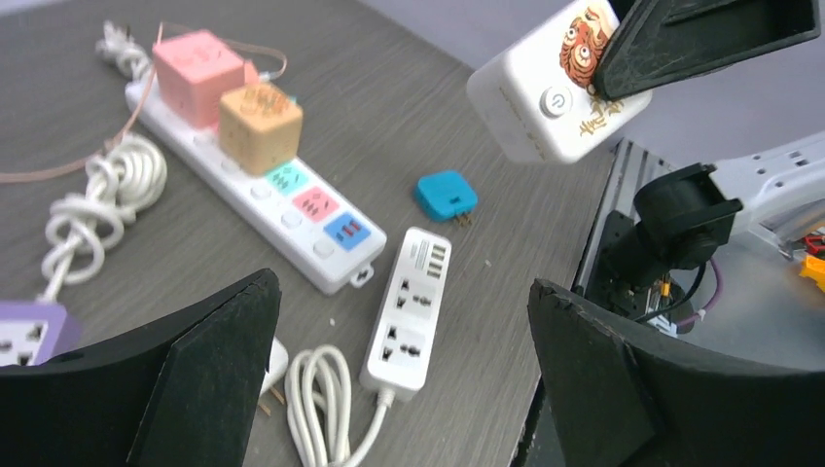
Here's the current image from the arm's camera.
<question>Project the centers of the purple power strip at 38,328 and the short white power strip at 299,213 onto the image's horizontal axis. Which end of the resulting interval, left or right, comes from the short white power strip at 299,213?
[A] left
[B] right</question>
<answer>B</answer>
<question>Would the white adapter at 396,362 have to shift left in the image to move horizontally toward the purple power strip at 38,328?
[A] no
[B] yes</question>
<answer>B</answer>
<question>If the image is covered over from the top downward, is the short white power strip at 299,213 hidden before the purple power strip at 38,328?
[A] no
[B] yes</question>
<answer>B</answer>
